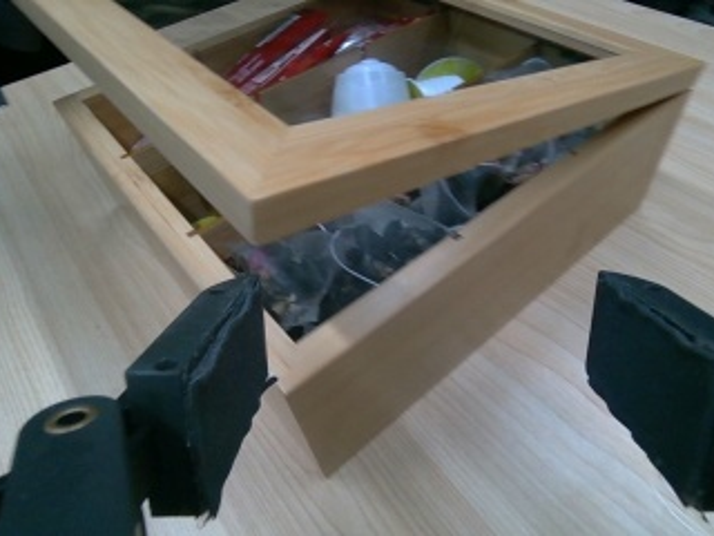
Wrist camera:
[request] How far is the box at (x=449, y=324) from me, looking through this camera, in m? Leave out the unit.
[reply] 0.186
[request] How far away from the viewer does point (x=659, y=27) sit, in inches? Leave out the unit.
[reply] 16.1
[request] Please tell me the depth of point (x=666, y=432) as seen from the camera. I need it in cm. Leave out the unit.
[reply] 7.0
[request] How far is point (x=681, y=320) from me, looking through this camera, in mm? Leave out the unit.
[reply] 71
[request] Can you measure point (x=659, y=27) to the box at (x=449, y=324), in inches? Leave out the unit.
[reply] 15.6
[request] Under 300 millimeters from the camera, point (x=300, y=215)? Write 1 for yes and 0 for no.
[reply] 1
